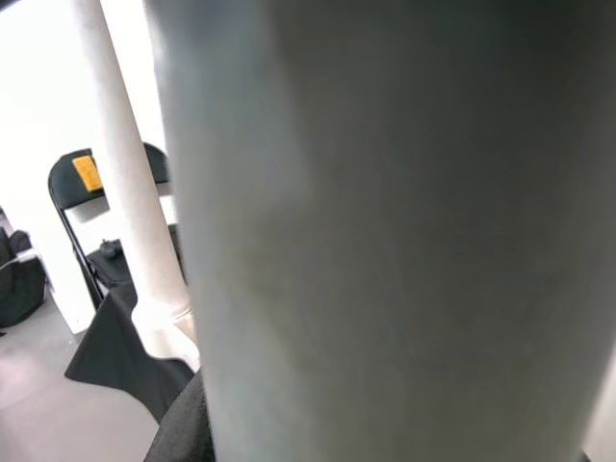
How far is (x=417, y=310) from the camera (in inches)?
3.15

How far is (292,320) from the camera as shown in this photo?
86 mm

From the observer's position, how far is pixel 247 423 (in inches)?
3.39

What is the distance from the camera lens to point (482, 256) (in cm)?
7.5

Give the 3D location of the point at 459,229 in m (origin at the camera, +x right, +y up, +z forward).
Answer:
(0.029, 0.000, 0.073)

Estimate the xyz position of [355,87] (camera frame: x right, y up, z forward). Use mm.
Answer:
(9, 25, 69)

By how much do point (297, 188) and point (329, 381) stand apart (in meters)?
0.045

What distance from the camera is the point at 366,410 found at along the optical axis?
0.089 m

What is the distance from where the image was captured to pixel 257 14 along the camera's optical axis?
6.9cm

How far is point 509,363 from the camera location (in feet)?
0.292

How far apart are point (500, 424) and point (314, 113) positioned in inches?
3.46

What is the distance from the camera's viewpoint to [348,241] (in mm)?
78

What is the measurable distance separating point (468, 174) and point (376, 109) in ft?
0.066

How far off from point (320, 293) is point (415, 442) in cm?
4.5

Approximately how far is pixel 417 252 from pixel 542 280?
0.095 ft

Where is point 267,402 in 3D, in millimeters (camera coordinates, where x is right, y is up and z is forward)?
(-9, -40, 90)

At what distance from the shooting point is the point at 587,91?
0.068m

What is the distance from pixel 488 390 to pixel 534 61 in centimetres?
7.1
